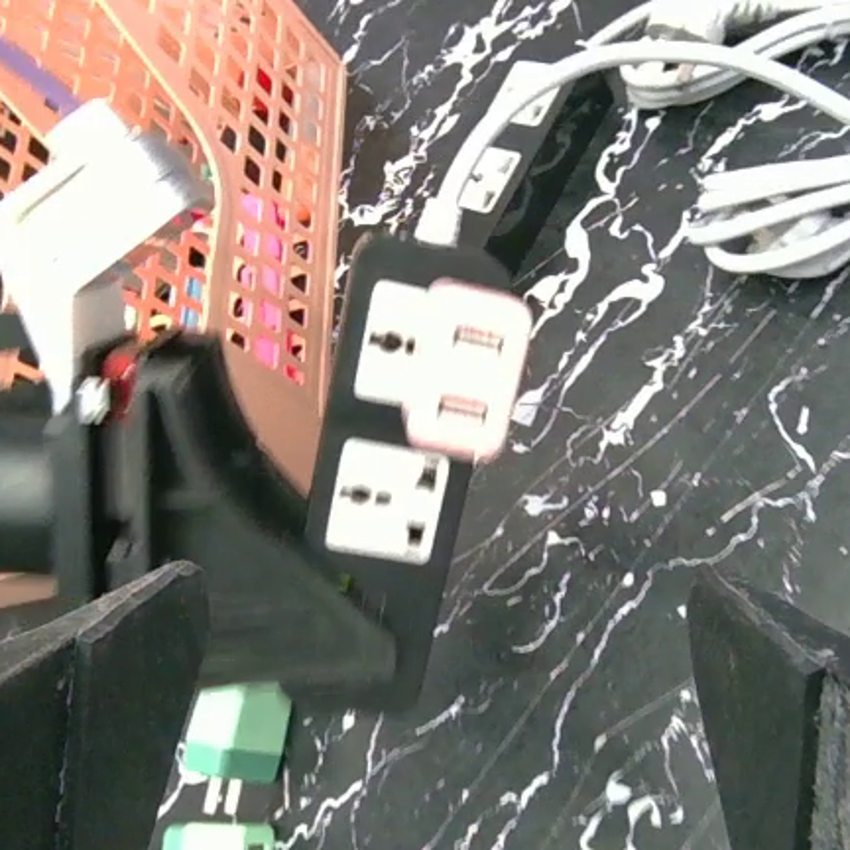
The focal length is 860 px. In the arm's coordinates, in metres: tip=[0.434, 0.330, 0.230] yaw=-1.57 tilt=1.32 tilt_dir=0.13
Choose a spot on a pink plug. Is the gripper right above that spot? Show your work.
Pink plug: at (469, 364)
Going straight down, the gripper lands at: (722, 725)
Offset right in the picture ≈ -0.018 m
Offset up in the picture ≈ 0.073 m
Picture right, in the arm's axes = (cos(yaw), sin(yaw)) = (cos(-1.57), sin(-1.57)) = (0.001, -1.000)
Picture up, in the arm's axes = (-sin(yaw), cos(yaw)) = (1.000, 0.001)
Move = offset right · picture right + offset up · picture up = -0.018 · (0.001, -1.000) + 0.073 · (1.000, 0.001) = (0.073, 0.018) m
New position = tip + move = (0.434, 0.330) + (0.073, 0.018) = (0.507, 0.348) m
Length of the move = √(0.073² + 0.018²) = 0.075 m
Lined up (within 0.02 m)? 0.075 ≥ 0.02, so no
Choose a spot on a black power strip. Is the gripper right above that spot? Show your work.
Black power strip: at (410, 473)
Going straight down, the gripper lands at: (722, 725)
Offset right in the picture ≈ -0.055 m
Offset up in the picture ≈ 0.063 m
Picture right, in the arm's axes = (cos(yaw), sin(yaw)) = (cos(-1.57), sin(-1.57)) = (0.001, -1.000)
Picture up, in the arm's axes = (-sin(yaw), cos(yaw)) = (1.000, 0.001)
Move = offset right · picture right + offset up · picture up = -0.055 · (0.001, -1.000) + 0.063 · (1.000, 0.001) = (0.063, 0.055) m
New position = tip + move = (0.434, 0.330) + (0.063, 0.055) = (0.497, 0.385) m
Length of the move = √(0.063² + 0.055²) = 0.084 m
Lined up (within 0.02 m)? 0.084 ≥ 0.02, so no
